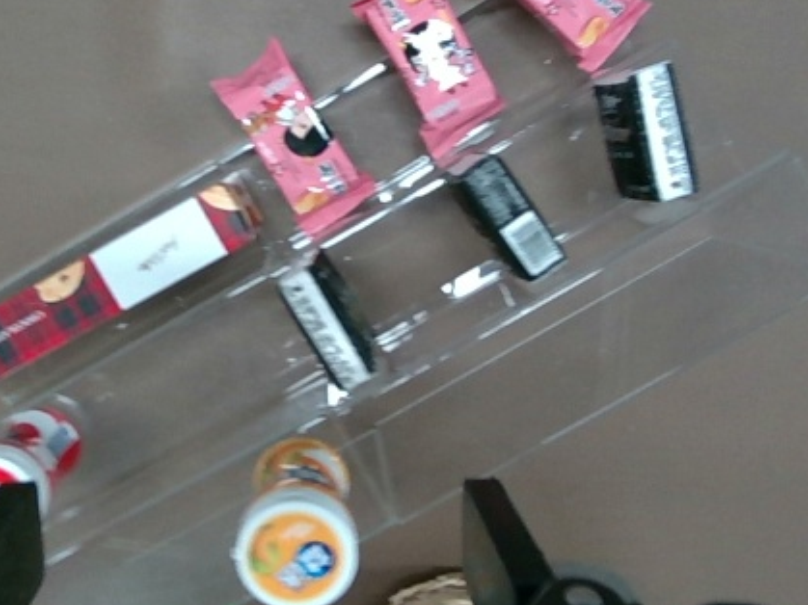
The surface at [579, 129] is 0.000 m above the table.
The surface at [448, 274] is 0.000 m above the table.
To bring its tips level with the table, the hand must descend 0.406 m.
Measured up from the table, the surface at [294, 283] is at 0.143 m.
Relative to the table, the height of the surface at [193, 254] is 0.111 m.
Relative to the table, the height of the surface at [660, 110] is 0.144 m.
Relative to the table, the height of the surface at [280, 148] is 0.067 m.
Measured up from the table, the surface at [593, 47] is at 0.059 m.
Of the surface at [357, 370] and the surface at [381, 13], the surface at [381, 13] is lower.
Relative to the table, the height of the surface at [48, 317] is 0.111 m.
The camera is 0.555 m above the table.
